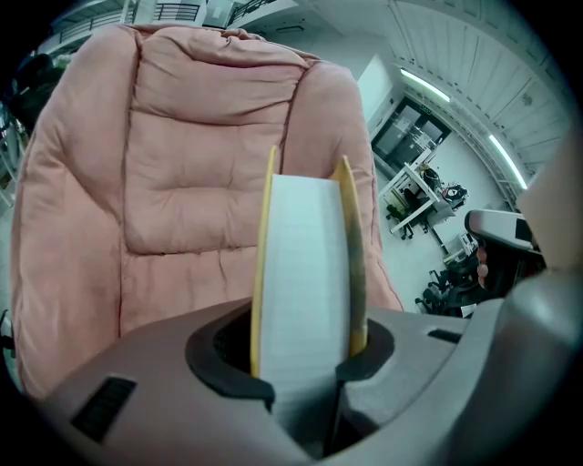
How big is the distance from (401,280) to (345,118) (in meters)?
1.80

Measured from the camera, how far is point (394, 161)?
3.48 m

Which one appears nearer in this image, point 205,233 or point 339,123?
point 339,123

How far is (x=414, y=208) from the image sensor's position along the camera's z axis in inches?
62.29

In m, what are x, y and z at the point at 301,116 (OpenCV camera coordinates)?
(0.028, -0.252, 0.252)

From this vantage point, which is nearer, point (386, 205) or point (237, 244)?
point (237, 244)

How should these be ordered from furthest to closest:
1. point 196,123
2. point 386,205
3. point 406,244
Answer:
point 386,205 → point 406,244 → point 196,123

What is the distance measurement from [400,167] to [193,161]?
17.167 ft

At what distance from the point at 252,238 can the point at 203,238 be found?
0.11 m

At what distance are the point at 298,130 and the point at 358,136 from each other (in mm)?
127

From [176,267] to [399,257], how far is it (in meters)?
2.14

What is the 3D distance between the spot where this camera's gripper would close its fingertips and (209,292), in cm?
23.7

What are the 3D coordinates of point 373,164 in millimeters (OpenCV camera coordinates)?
(180, -139, 247)

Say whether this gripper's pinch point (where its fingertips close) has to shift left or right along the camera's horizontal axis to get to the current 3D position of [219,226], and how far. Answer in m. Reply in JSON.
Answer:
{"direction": "left", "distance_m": 0.160}

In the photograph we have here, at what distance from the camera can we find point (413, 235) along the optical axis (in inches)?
71.76

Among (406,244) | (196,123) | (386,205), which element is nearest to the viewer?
(196,123)

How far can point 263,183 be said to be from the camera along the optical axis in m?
0.29

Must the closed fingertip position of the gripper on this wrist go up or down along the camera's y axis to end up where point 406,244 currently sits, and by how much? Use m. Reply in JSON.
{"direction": "down", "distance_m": 0.170}

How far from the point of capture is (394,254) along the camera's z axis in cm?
150.4

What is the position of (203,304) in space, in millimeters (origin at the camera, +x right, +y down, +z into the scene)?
(-172, 151, 234)

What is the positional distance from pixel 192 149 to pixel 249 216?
0.18 meters

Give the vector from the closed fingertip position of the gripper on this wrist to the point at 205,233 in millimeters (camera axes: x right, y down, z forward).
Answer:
(-189, -46, 166)

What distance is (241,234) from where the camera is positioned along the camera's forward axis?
1.009 feet

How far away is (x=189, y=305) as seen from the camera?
0.719 feet

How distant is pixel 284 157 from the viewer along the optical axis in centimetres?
29.0

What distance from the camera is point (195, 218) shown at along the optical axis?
259 millimetres

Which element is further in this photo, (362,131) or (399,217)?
(399,217)
